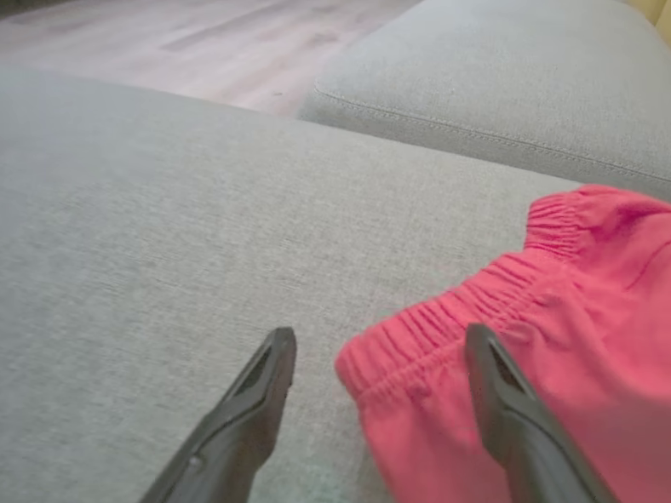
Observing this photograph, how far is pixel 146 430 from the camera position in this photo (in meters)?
0.137

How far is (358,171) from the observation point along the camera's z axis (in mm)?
280

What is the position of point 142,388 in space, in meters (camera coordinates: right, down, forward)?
(-0.068, 0.048, 0.149)

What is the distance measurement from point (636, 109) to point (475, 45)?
0.224 meters

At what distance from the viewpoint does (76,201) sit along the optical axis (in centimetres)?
23.5

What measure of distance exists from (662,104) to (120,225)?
60.7cm

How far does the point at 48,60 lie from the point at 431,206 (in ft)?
5.618

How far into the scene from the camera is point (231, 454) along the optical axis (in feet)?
0.231

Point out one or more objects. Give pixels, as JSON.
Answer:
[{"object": "shorts", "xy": [637, 347]}]

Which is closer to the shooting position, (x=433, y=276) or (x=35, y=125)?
(x=433, y=276)

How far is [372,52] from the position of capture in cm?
57.1

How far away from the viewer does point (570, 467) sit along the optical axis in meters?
0.061

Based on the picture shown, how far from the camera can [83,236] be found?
0.212 m

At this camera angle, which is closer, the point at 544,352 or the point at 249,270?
the point at 544,352

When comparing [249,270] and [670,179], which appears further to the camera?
[670,179]

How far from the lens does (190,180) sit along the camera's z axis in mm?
256

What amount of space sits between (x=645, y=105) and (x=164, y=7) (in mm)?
2198

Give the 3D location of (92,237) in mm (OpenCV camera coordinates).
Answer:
(-115, -6, 211)
